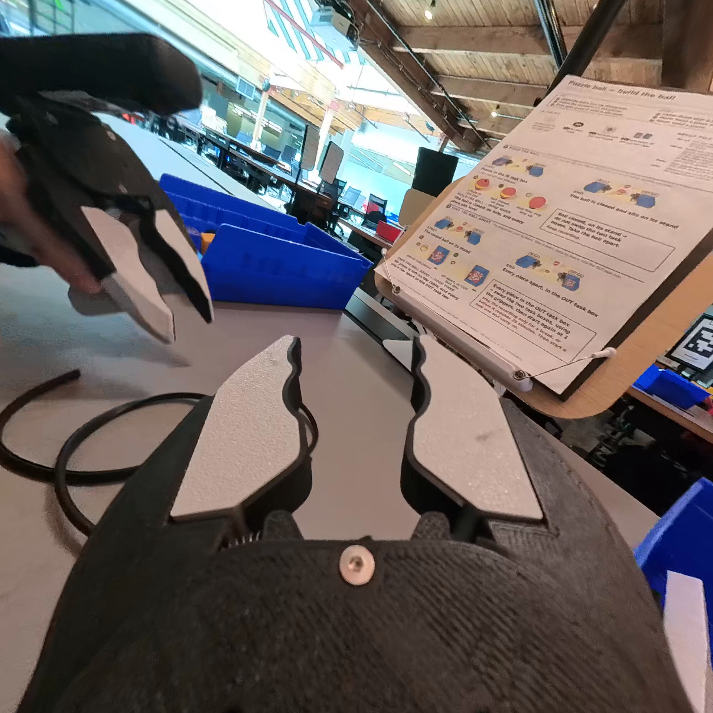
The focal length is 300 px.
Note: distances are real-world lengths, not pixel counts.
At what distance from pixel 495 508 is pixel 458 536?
12mm

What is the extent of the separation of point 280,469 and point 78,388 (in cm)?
22.5

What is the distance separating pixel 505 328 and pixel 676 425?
1.40 meters

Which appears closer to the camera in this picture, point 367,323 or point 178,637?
point 178,637

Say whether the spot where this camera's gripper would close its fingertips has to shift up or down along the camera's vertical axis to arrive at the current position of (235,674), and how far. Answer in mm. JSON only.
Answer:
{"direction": "down", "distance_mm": 50}

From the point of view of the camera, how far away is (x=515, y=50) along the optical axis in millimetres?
3812

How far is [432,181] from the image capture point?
1.84 metres

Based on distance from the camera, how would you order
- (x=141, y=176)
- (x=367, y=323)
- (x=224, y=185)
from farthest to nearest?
(x=224, y=185), (x=367, y=323), (x=141, y=176)

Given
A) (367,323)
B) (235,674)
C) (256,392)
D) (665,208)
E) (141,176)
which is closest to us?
(235,674)

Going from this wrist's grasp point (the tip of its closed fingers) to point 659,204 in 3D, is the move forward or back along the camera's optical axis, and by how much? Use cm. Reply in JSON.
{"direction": "forward", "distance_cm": 19.1}

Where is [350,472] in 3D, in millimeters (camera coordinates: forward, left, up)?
(248, 5, -96)

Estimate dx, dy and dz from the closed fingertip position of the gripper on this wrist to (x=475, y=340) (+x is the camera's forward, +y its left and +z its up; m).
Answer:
(0.206, -0.140, 0.011)

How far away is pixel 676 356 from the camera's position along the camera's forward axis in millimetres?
1878

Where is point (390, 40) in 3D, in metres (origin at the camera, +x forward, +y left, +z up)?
(4.920, -0.553, 5.194)

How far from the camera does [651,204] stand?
339mm

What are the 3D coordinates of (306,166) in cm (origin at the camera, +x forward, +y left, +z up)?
(271.8, 45.4, 172.3)

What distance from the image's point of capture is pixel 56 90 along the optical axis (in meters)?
0.17

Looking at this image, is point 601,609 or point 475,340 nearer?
point 601,609

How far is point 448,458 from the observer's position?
2.87 inches

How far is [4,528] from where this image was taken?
0.14m

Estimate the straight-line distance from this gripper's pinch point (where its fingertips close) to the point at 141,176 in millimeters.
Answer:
218

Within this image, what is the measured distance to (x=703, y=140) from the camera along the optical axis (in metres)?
0.35

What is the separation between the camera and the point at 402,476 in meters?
0.08

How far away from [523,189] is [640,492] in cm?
180.4

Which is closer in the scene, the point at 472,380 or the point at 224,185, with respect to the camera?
the point at 472,380

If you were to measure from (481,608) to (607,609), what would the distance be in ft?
0.07

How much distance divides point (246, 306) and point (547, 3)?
4404mm
